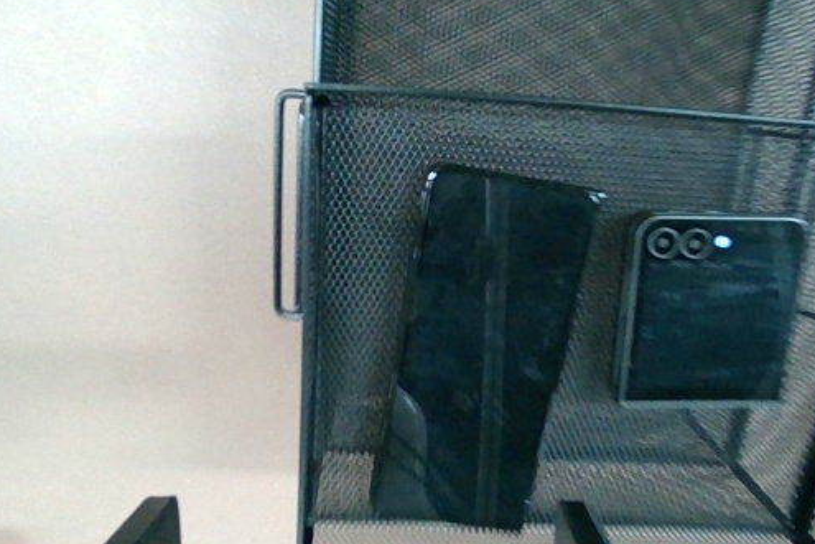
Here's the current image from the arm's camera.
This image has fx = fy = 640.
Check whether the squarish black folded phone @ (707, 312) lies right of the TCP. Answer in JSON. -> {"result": true}
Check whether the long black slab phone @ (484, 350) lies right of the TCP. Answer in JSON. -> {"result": true}
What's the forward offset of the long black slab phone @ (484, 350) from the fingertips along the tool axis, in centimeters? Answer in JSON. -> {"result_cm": 10.1}
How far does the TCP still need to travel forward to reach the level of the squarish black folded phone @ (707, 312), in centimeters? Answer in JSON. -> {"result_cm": 10.0}
